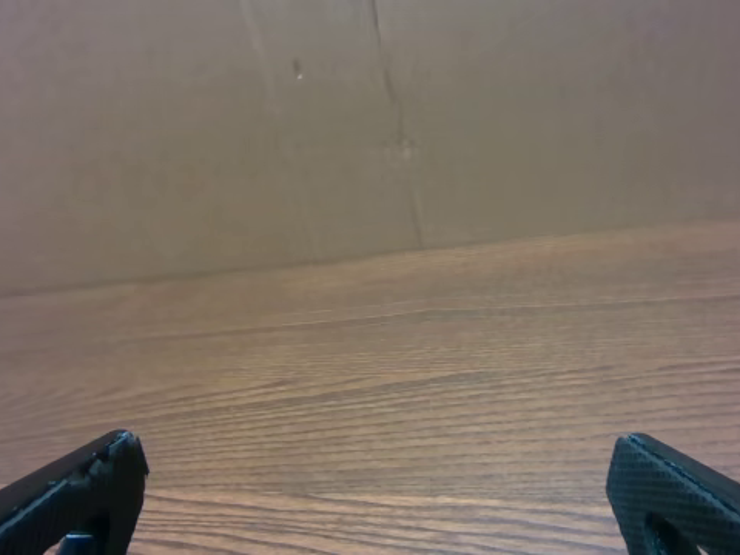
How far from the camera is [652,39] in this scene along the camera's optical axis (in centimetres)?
48.0

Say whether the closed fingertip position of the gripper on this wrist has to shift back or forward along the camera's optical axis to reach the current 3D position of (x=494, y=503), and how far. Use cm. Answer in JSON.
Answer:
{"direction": "forward", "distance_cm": 19.7}

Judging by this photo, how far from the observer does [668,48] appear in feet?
1.580

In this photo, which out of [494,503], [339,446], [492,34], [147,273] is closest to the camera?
[494,503]

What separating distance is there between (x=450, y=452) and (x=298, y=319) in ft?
0.859

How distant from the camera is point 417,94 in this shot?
1.815 feet

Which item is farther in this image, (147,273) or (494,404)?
(147,273)

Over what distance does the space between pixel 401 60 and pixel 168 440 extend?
437 millimetres

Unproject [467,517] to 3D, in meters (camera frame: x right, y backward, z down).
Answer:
(0.057, -0.289, 0.139)

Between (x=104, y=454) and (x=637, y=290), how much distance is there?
18.62 inches

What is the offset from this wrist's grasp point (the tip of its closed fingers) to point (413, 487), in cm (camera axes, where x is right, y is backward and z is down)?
(2.7, -22.0, 9.8)

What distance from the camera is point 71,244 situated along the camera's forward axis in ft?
2.509

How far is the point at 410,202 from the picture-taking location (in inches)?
24.27

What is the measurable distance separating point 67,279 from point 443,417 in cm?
70.2

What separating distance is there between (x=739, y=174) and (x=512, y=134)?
24.2cm

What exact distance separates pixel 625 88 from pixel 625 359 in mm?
295

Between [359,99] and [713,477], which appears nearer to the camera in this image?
[713,477]

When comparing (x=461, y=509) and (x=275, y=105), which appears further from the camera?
(x=275, y=105)

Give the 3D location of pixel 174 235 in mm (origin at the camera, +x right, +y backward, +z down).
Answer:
(-277, -715, -60)

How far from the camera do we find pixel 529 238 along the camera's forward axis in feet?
1.982

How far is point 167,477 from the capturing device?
0.372 meters

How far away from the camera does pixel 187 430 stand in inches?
16.37

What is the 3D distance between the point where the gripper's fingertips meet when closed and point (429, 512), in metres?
0.230

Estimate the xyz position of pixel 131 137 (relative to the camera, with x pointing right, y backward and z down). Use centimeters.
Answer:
(-31.0, -65.2, -18.2)

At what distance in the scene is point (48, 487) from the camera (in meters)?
0.069

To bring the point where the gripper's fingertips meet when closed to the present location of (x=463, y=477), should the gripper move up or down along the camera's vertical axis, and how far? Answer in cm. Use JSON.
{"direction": "down", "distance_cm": 9.1}

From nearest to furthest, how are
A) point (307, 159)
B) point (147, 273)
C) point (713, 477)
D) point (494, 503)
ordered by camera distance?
point (713, 477)
point (494, 503)
point (307, 159)
point (147, 273)
